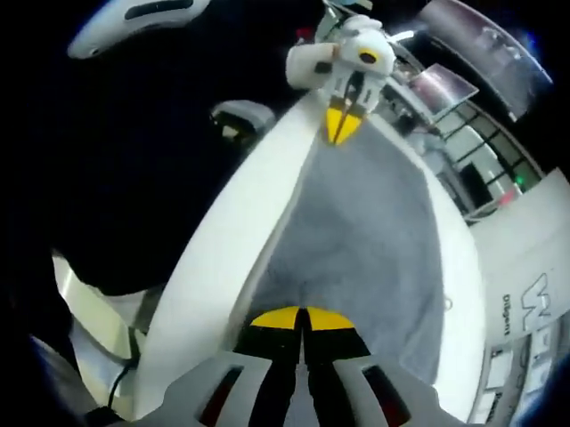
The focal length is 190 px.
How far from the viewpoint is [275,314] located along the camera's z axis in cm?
9.6

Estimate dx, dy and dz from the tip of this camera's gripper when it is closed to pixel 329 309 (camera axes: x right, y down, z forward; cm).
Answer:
(1.3, 1.5, 1.0)

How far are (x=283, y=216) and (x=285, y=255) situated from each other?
3.4 cm

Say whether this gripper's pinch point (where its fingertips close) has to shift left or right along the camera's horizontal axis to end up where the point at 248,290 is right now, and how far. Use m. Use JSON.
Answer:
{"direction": "left", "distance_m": 0.044}

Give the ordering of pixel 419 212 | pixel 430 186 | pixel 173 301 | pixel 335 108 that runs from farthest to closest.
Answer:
pixel 430 186
pixel 419 212
pixel 335 108
pixel 173 301

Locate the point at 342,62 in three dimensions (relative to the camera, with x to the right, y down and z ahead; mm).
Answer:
(64, -229, 193)

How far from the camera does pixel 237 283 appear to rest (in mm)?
115

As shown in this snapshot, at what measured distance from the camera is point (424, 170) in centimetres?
52.2

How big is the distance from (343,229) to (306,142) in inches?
4.61

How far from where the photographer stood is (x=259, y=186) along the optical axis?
15.8 centimetres

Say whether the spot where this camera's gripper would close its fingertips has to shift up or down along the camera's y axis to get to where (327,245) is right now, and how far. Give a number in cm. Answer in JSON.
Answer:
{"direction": "up", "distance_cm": 3.5}

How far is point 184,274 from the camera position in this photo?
0.330 ft

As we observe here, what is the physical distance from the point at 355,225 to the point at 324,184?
0.181ft

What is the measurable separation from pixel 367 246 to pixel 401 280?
71mm

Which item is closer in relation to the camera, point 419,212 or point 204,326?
point 204,326

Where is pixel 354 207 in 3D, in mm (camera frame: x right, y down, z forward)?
(64, -16, 207)

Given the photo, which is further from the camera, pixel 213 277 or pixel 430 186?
pixel 430 186

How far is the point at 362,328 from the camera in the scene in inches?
5.67

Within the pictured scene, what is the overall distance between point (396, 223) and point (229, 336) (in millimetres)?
246

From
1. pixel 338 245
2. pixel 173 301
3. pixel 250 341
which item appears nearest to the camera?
pixel 250 341

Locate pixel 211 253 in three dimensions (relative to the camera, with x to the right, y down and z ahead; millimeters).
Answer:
(-58, 21, 116)

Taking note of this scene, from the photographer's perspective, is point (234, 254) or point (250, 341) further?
point (234, 254)

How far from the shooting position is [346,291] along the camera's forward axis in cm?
15.3

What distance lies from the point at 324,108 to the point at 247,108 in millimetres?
185

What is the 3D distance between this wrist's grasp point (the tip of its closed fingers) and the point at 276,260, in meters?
0.039

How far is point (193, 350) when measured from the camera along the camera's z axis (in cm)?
8.1

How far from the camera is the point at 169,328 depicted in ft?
0.262
